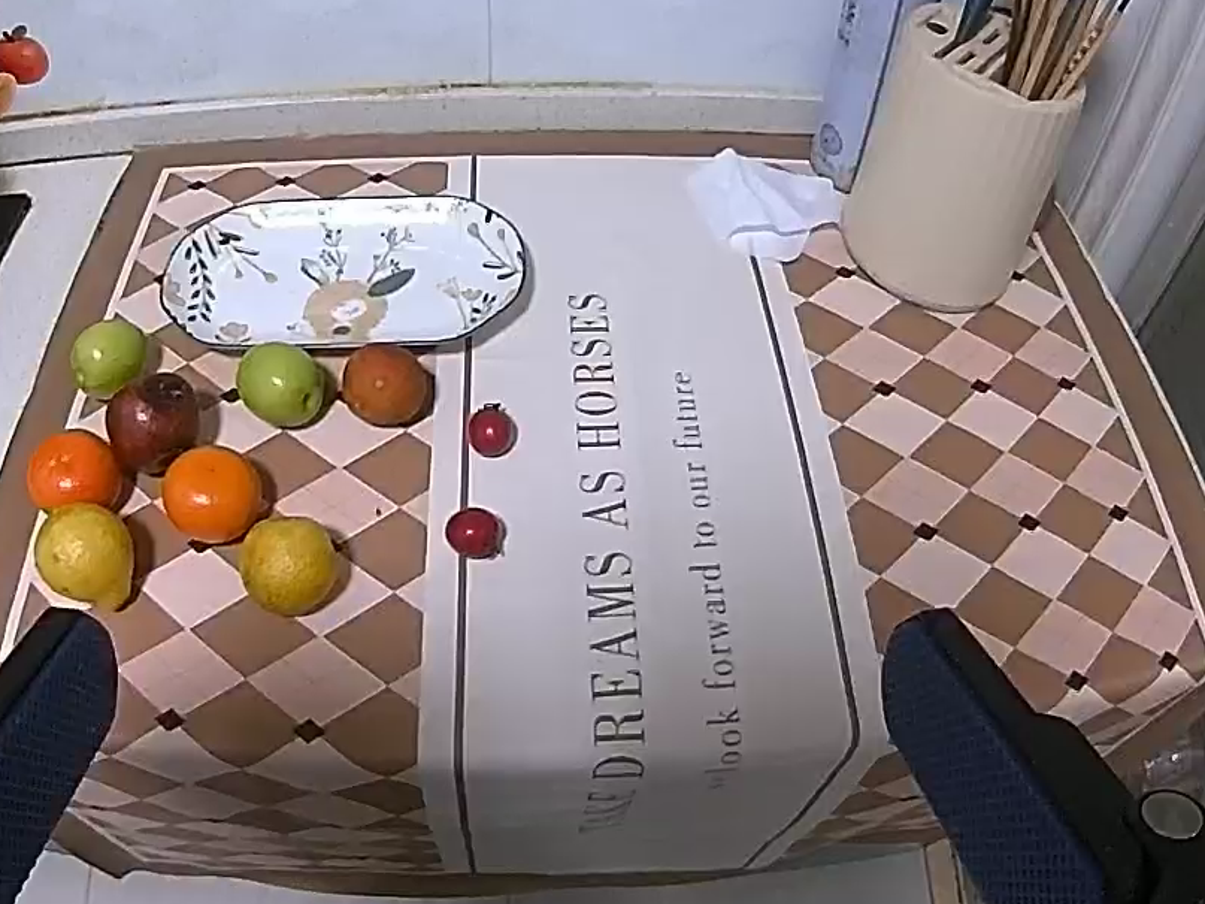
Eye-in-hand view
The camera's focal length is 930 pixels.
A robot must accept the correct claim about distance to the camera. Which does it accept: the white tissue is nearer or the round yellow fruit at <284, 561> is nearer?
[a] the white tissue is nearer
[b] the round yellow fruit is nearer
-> b
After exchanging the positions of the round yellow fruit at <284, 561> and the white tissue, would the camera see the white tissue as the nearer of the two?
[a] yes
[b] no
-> a
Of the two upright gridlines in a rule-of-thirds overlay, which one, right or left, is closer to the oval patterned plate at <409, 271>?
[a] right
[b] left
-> b
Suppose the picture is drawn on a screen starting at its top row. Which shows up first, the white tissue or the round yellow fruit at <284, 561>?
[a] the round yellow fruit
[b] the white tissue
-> b
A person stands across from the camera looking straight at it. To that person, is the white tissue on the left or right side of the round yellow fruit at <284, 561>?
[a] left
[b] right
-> a
